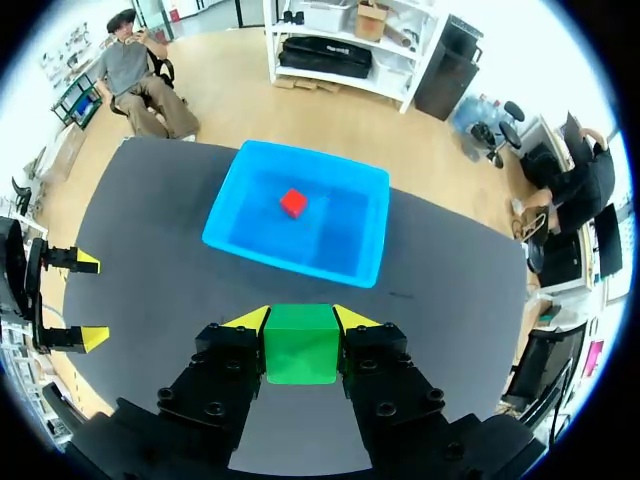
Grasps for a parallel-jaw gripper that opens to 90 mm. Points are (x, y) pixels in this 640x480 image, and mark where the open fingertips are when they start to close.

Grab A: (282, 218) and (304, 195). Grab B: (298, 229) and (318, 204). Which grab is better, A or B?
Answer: A

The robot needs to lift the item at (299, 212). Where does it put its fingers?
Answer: [[293, 187], [294, 229]]

